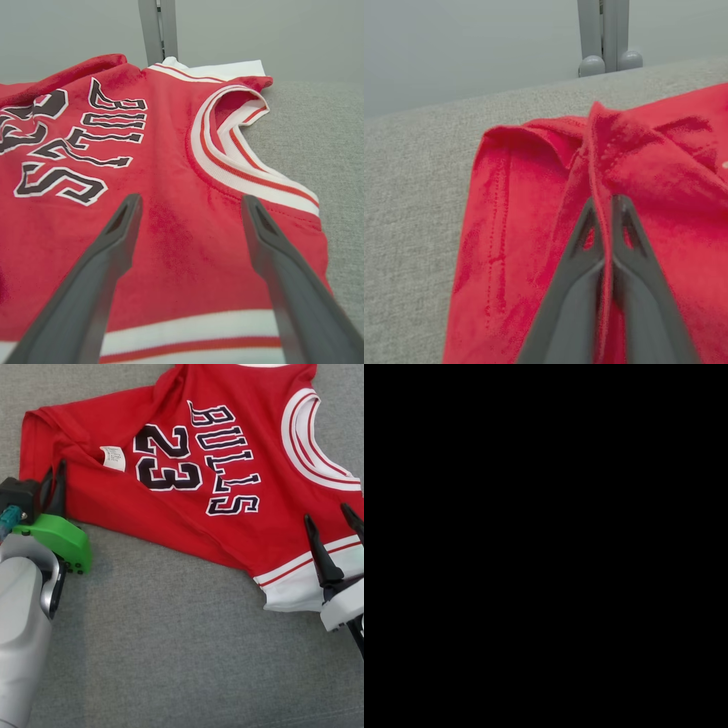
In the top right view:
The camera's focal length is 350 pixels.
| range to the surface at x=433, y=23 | 477 mm |
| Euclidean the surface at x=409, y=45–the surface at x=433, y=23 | 45 mm |
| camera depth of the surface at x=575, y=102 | 225 mm |
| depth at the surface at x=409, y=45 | 490 mm |
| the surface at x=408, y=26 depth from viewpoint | 474 mm |
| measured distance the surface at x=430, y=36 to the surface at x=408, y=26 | 28 mm |
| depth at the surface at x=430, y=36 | 488 mm |
